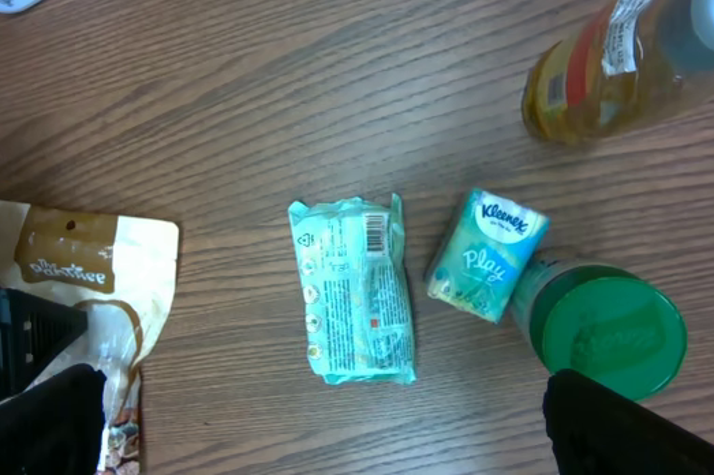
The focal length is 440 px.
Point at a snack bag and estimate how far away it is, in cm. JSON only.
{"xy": [90, 261], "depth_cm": 34.8}
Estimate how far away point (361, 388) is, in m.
0.326
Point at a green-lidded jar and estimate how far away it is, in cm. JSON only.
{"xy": [601, 324], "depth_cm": 21.3}
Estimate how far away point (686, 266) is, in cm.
27.9
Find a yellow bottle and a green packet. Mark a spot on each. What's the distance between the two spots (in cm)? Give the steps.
Yellow bottle: at (661, 45), depth: about 14.5 cm
Green packet: at (348, 231), depth: about 29.2 cm
Gap in the image plane: about 11.7 cm
Depth gap = 29.2 - 14.5 = 14.7 cm
Straight-line distance = sqrt(gap in the image plane^2 + depth gap^2) = sqrt(11.7^2 + 14.7^2) = 18.8 cm
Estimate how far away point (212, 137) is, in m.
0.321
